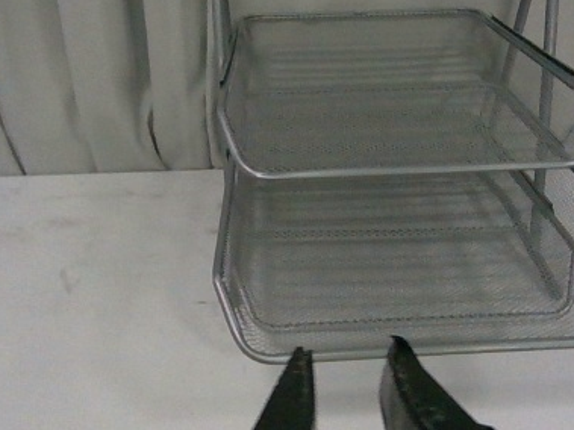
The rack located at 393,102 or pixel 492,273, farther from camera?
The rack located at 393,102, by depth.
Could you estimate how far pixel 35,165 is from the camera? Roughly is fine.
It's 74 cm away.
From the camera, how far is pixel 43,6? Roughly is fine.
About 64 cm.
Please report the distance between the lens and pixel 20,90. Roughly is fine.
Somewhere near 68 cm.
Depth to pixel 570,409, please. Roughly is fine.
43 cm from the camera.
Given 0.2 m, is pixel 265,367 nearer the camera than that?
no
